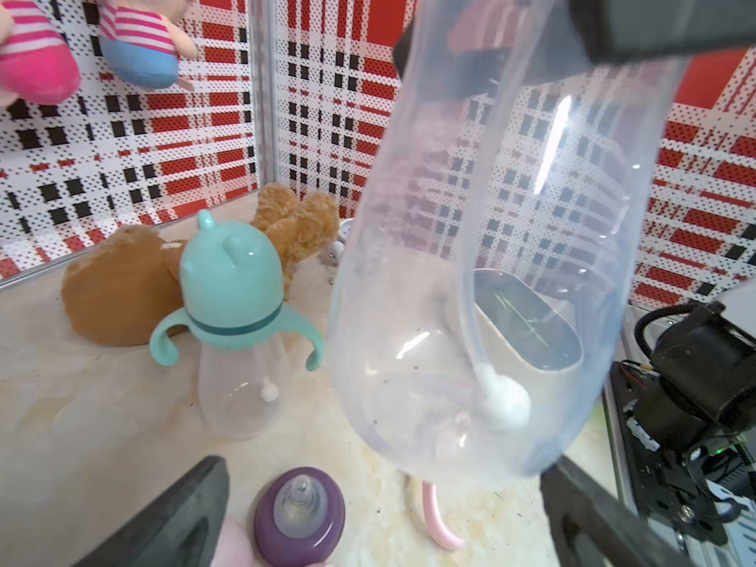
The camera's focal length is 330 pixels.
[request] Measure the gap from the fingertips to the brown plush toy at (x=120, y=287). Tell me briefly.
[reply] 34.3 cm.
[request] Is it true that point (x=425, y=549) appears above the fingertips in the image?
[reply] No.
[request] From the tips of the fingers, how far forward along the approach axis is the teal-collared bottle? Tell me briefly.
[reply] Close to 12.6 cm.
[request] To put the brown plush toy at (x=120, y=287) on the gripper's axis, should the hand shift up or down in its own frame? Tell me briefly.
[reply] The gripper should go down.
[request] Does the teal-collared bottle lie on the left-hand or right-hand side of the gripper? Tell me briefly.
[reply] Hmm, left.
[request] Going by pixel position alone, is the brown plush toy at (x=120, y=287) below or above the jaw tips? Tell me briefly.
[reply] In the camera image, the brown plush toy at (x=120, y=287) is above the jaw tips.
